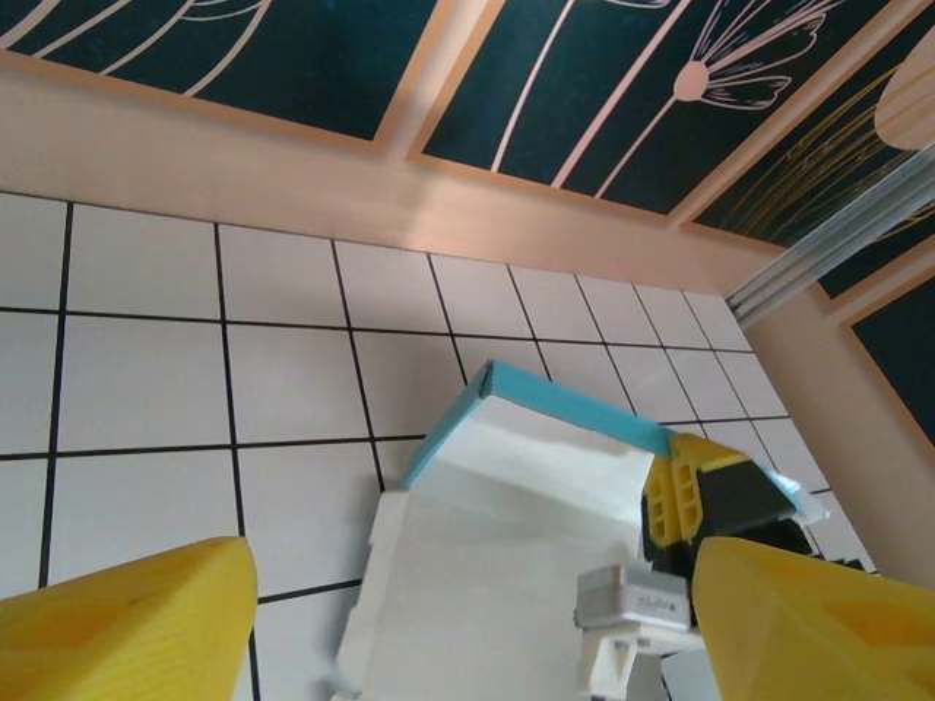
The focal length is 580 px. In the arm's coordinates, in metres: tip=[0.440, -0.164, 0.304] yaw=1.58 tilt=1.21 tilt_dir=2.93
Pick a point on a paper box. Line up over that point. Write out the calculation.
Paper box: at (512, 497)
Going straight down, the gripper lands: below the picture
Gap right in the picture ≈ 0.191 m
Gap up in the picture ≈ 0.168 m
Picture right, in the arm's axes = (cos(yaw), sin(yaw)) = (cos(1.58), sin(1.58)) = (-0.009, 1.000)
Picture up, in the arm's axes = (-sin(yaw), cos(yaw)) = (-1.000, -0.009)
Move = gap right × picture right + gap up × picture up = 0.191 × (-0.009, 1.000) + 0.168 × (-1.000, -0.009) = (-0.170, 0.189) m
Goal = tip + move = (0.440, -0.164) + (-0.170, 0.189) = (0.270, 0.025) m
Distance to move = √((-0.170)² + 0.189²) = 0.254 m
Lined up before moving (within 0.02 m)? 0.254 ≥ 0.02, so no
